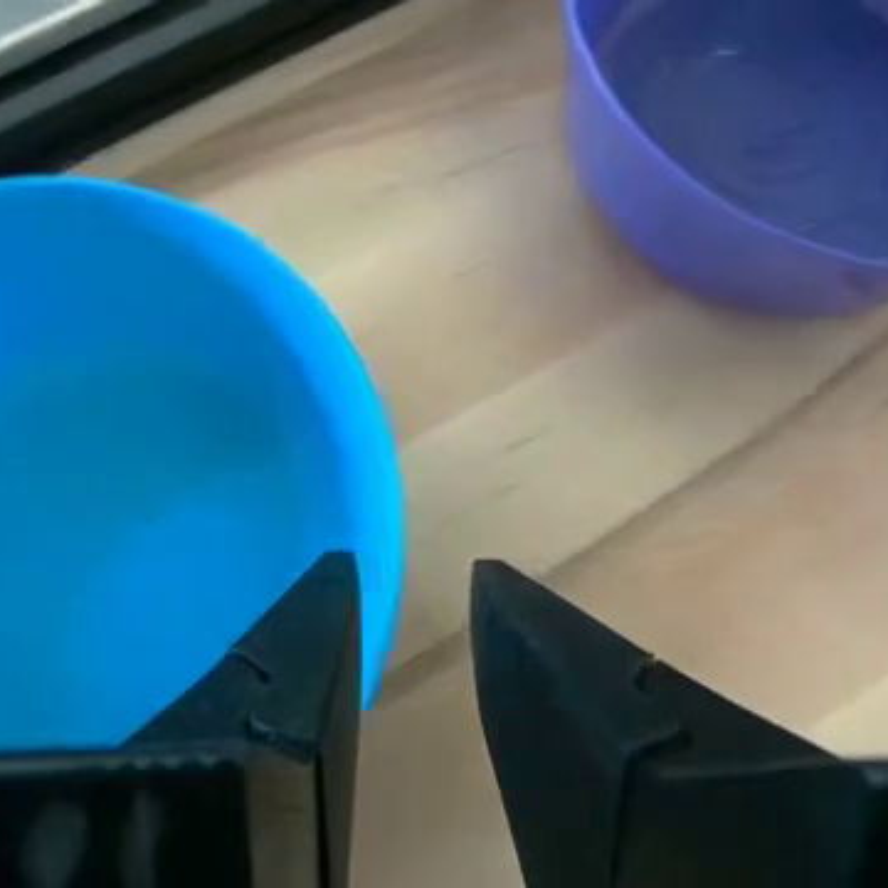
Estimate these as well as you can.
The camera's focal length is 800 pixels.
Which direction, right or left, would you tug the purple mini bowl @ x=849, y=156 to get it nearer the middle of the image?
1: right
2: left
2: left
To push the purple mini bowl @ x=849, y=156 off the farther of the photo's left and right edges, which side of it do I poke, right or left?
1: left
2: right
2: right
